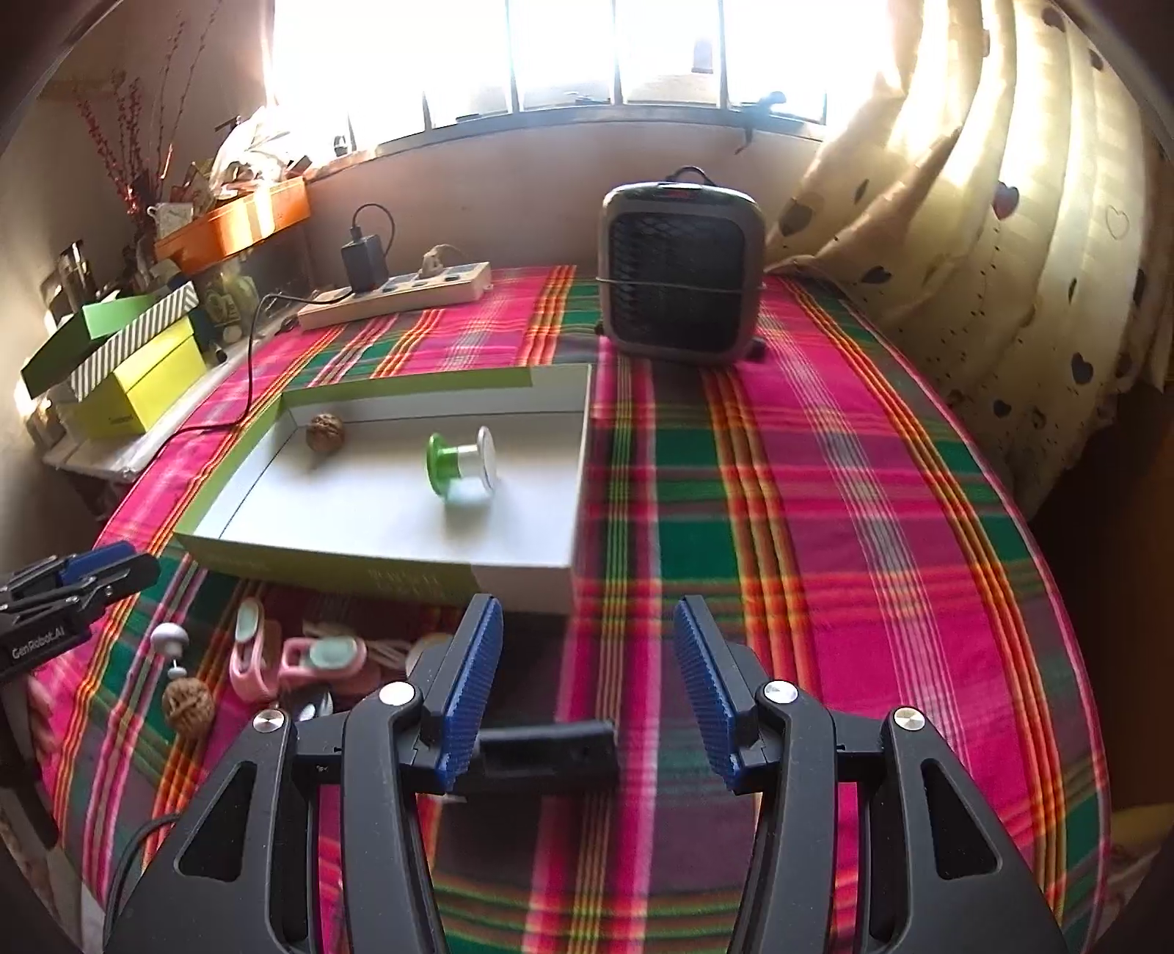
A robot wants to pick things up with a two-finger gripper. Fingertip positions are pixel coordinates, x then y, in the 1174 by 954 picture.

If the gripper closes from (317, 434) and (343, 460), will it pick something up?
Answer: Yes

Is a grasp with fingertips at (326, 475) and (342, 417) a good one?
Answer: No

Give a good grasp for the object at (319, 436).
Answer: [[296, 455], [361, 443]]

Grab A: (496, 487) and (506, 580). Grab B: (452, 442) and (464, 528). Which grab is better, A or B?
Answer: B

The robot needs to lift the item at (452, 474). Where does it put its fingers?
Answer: [[423, 484], [513, 468]]

